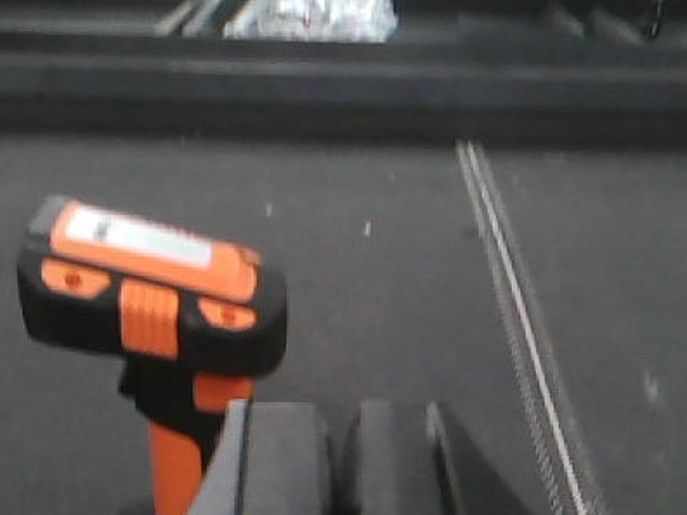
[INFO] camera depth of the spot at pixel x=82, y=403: 52.6 centimeters.
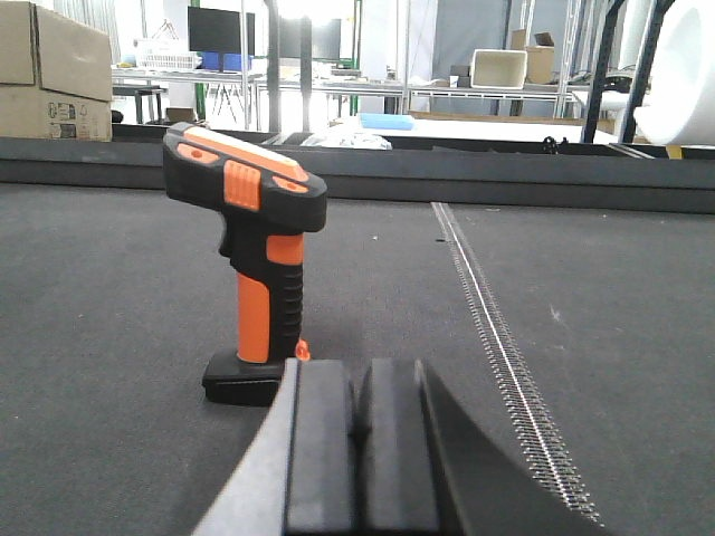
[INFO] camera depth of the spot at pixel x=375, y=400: 10.0 centimeters.
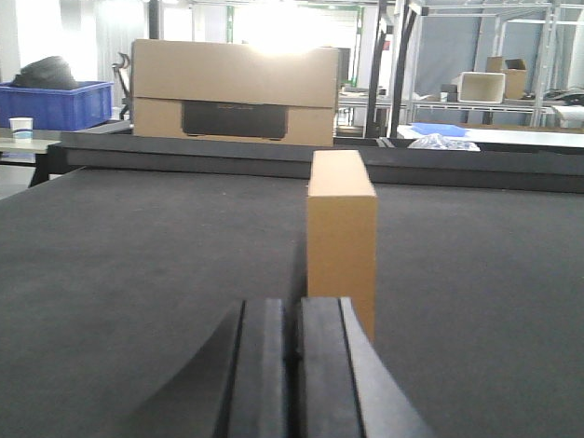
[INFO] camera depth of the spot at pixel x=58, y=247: 62.0 centimeters.
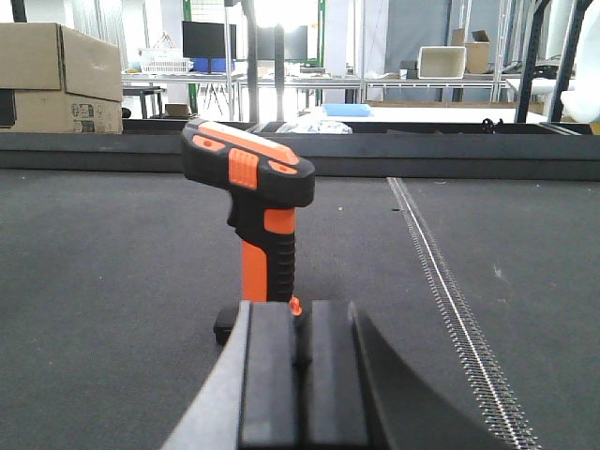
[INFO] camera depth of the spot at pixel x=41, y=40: 94.9 centimeters.
